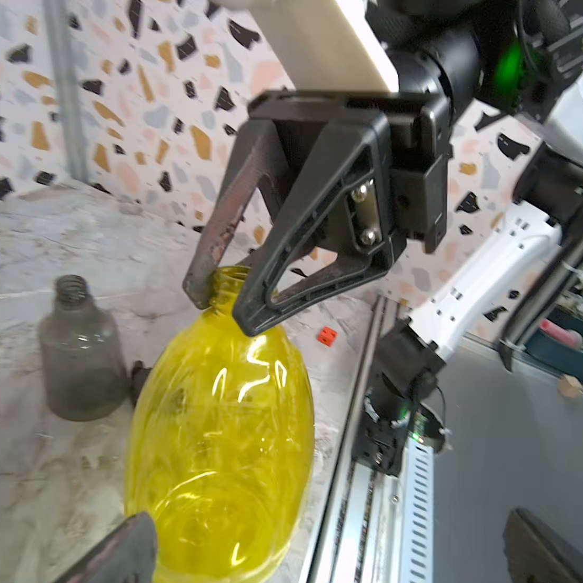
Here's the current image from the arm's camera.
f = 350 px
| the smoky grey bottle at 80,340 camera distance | 13.9 inches |
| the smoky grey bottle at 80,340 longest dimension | 6.2 inches |
